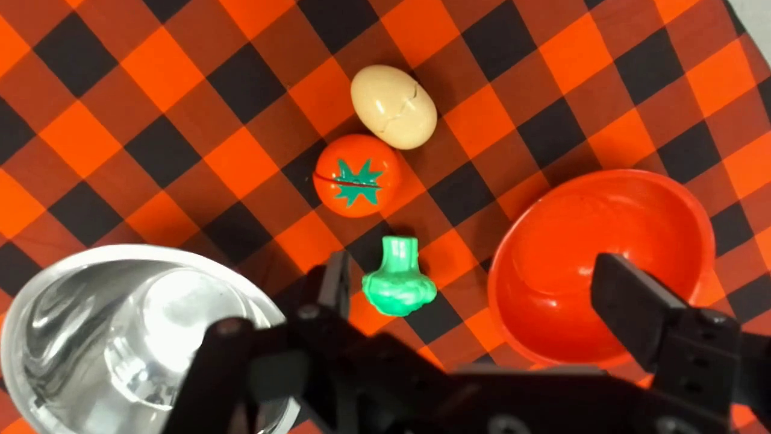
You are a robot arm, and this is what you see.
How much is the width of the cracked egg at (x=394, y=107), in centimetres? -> 4.3 cm
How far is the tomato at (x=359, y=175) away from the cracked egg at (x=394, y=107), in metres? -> 0.049 m
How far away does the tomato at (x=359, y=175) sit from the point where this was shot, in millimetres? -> 289 mm
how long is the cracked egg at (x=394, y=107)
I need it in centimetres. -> 6.4 cm
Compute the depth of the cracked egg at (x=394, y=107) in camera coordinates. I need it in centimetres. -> 28.3 cm
